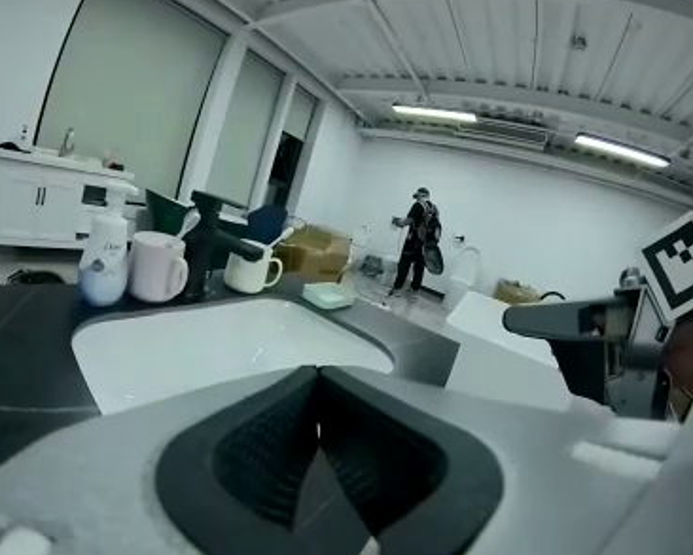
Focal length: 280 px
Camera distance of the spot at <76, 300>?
29.9 cm
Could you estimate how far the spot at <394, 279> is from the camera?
444.7 cm
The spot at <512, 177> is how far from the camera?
412.9 cm
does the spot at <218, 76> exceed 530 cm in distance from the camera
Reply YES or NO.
NO
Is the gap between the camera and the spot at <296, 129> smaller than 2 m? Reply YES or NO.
NO
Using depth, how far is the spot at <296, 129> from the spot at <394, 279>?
280.7 cm
